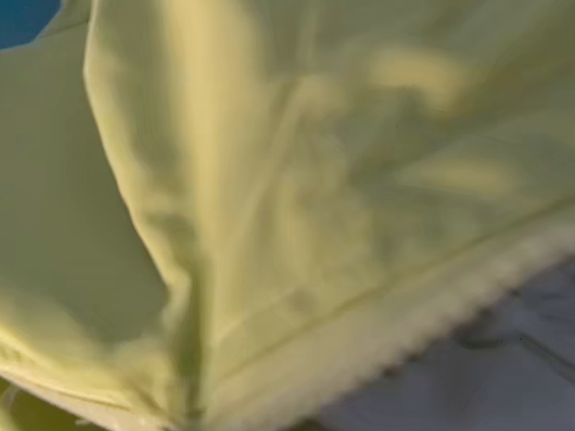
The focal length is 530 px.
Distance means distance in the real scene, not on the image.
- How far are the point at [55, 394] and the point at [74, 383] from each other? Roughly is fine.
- about 8 mm
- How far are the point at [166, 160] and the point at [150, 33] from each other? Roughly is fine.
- about 35 mm
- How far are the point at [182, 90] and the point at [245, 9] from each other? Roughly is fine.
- about 21 mm
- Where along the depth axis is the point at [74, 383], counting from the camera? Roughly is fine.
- about 93 mm
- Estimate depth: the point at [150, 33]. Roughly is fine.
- about 122 mm
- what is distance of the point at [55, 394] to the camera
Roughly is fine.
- about 98 mm
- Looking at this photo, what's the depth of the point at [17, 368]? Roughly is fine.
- about 104 mm
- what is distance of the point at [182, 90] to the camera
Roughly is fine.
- about 113 mm
